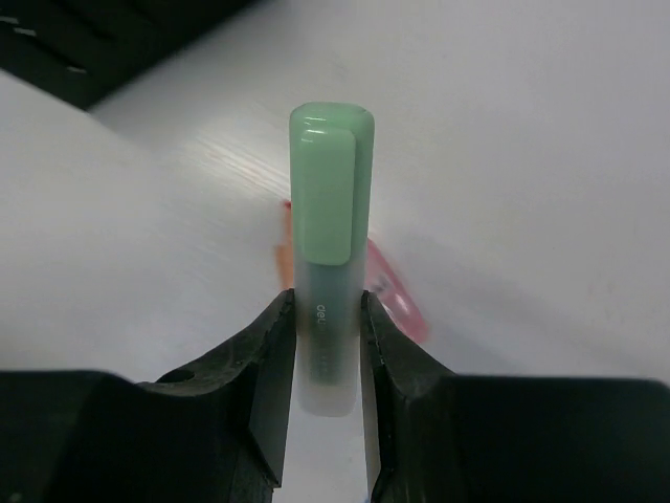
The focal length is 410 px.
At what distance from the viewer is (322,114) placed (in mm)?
105

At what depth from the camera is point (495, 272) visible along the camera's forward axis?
0.941ft

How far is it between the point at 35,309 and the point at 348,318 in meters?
0.313

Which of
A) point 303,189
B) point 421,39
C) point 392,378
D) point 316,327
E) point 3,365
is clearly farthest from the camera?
point 3,365

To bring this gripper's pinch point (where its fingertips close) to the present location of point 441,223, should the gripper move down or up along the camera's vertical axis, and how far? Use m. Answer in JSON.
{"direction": "up", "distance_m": 0.037}

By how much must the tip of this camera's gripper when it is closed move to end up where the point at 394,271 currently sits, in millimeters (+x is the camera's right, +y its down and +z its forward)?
(42, -2, 145)

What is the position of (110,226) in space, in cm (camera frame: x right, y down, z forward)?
(-18.4, -1.7, 32.1)

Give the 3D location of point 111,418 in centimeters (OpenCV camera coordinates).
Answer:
(-2.1, 1.6, 3.7)

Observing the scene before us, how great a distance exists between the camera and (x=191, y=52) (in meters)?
0.319

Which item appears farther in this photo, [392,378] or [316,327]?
[316,327]

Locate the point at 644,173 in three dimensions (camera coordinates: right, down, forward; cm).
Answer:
(20.6, -5.2, 27.9)

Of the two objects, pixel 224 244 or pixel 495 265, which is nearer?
pixel 495 265

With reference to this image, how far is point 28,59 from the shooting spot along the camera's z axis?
0.258 metres

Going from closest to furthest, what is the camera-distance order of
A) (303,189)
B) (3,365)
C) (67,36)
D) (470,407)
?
(470,407) < (303,189) < (67,36) < (3,365)

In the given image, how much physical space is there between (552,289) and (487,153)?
0.105 meters

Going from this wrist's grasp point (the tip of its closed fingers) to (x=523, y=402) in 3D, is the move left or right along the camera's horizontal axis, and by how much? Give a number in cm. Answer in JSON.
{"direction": "right", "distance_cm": 2.0}

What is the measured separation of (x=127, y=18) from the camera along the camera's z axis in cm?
26.6

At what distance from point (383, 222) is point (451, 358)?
0.352ft

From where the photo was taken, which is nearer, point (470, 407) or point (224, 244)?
point (470, 407)

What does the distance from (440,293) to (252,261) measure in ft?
0.455

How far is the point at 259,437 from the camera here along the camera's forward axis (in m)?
0.082

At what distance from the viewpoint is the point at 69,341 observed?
12.63 inches

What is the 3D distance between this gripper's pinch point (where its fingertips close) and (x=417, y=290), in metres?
0.155

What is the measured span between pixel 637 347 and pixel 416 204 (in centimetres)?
17.8

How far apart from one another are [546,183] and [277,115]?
0.201m

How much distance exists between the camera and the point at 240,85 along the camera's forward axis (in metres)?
0.314

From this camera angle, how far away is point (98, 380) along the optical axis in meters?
0.035
